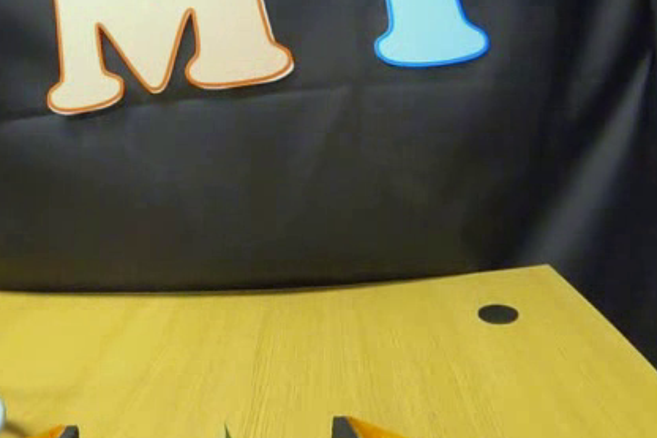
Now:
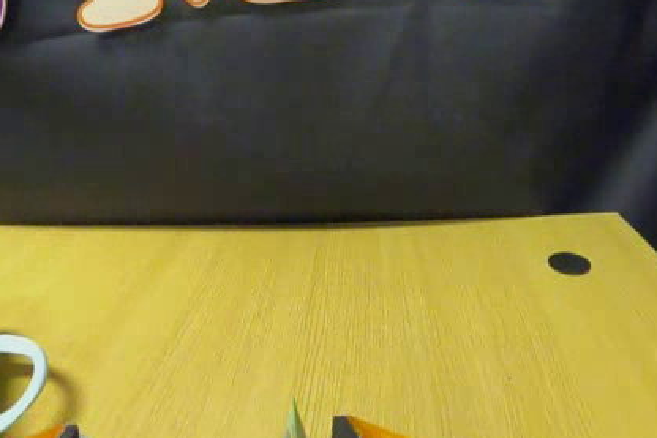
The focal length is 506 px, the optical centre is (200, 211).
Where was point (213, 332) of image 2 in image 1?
[169, 386]
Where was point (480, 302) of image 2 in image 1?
[413, 353]
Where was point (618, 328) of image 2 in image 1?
[543, 367]
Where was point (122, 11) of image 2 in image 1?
[87, 96]
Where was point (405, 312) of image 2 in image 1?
[342, 364]
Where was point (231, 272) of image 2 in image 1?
[185, 333]
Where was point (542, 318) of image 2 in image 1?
[470, 363]
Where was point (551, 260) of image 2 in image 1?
[481, 311]
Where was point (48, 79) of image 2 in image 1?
[17, 156]
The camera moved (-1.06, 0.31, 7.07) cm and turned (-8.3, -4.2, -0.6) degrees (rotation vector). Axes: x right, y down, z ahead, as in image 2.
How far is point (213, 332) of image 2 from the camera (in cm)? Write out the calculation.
In image 1: (169, 386)
Lens distortion: too large to triangulate
Estimated depth ≈ 53.3 cm
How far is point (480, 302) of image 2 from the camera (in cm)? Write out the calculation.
In image 1: (413, 353)
Lens distortion: too large to triangulate
Estimated depth ≈ 49.9 cm
